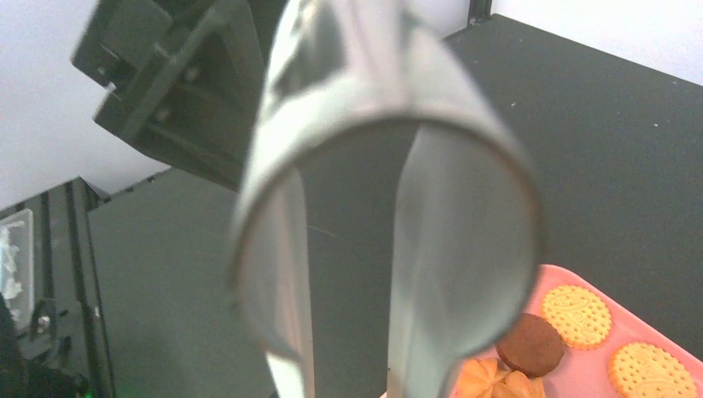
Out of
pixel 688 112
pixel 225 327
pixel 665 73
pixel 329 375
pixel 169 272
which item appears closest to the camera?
pixel 329 375

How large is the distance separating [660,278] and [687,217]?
7.9cm

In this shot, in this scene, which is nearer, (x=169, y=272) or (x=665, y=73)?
(x=169, y=272)

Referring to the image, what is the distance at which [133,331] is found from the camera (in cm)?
32.1

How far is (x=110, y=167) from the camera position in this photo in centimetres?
49.4

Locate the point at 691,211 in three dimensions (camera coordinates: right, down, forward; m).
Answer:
(0.317, 0.011, 0.327)

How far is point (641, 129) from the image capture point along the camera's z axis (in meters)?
0.404

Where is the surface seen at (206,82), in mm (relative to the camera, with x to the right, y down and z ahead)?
(-46, -38, 116)

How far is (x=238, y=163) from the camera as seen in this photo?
0.443ft

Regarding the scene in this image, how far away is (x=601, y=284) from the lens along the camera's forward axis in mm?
294

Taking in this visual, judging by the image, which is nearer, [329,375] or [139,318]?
[329,375]

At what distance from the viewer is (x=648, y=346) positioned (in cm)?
24.8

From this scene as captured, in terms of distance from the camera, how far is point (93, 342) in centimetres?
31.7

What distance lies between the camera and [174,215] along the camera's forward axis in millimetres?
411

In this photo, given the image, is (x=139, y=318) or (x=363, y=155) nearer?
(x=139, y=318)

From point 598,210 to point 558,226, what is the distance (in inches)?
1.79

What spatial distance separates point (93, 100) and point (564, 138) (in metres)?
0.565

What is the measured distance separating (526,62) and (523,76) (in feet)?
0.136

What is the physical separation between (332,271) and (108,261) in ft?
0.805

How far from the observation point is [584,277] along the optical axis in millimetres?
300

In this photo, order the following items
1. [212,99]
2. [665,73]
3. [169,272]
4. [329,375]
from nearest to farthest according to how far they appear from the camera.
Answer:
[212,99], [329,375], [169,272], [665,73]

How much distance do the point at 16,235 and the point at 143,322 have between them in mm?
238

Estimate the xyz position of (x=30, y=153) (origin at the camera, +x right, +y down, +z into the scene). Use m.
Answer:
(-0.392, -0.057, 0.439)
